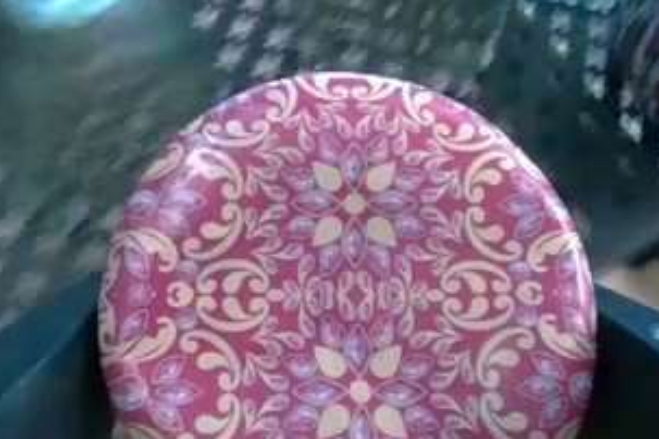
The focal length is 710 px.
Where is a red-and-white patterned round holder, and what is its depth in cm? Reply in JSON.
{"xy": [346, 314], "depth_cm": 8.6}
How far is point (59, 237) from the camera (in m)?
0.175
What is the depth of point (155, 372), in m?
0.083
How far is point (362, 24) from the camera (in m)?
0.190
